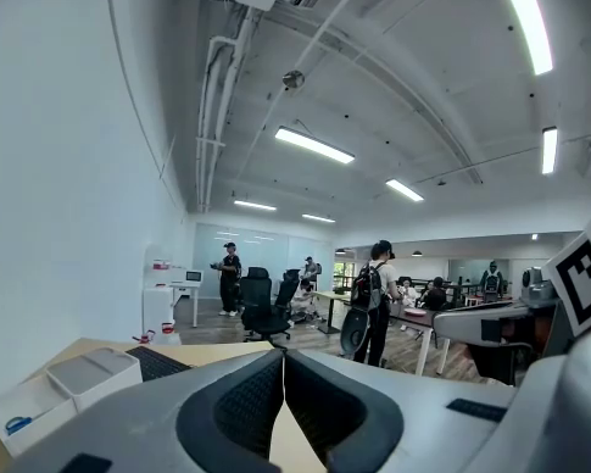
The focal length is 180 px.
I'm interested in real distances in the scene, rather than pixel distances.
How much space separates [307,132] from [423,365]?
3.663 meters

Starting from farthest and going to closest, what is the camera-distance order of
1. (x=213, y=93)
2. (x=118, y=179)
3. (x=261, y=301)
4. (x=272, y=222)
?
(x=272, y=222)
(x=261, y=301)
(x=213, y=93)
(x=118, y=179)

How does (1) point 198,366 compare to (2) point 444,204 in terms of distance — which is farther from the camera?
(2) point 444,204

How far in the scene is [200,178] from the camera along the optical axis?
2973 mm

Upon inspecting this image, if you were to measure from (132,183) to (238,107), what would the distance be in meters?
2.274

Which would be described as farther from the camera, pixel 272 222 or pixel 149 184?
pixel 272 222

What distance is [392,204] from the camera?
196.44 inches

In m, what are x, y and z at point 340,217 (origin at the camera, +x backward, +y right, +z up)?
(-6.117, 1.496, 0.639)

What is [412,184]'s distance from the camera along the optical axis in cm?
422.3

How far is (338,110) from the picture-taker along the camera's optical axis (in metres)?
2.587

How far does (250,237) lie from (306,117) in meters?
3.393

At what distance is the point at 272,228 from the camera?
17.762 feet

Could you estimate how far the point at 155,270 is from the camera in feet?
5.011

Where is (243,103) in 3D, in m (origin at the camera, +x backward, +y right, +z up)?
(-2.503, -0.758, 2.084)

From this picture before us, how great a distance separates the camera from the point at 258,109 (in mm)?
2635

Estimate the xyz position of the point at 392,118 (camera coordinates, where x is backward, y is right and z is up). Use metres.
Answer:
(-2.537, 1.528, 1.859)

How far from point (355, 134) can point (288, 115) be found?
3.930 feet

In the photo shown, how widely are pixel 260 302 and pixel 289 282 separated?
52.6 cm

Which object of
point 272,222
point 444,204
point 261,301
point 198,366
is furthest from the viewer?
point 272,222

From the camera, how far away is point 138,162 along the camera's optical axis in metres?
1.091

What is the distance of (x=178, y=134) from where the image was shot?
210.3 centimetres

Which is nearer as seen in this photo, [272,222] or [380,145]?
[380,145]

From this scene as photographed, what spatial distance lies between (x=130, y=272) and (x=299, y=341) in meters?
2.404
